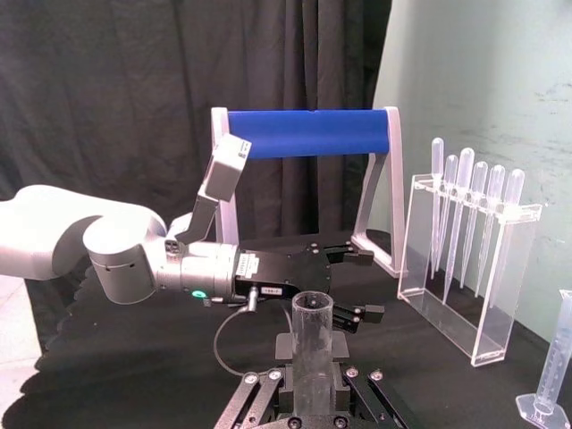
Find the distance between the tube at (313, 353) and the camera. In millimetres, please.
145 millimetres
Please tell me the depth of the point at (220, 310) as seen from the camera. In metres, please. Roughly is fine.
0.51 metres
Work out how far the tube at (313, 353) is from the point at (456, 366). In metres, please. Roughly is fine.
0.34 metres
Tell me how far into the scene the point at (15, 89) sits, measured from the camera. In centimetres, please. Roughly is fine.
101 centimetres
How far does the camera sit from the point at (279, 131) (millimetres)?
527 millimetres
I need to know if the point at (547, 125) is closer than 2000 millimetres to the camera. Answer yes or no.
Yes
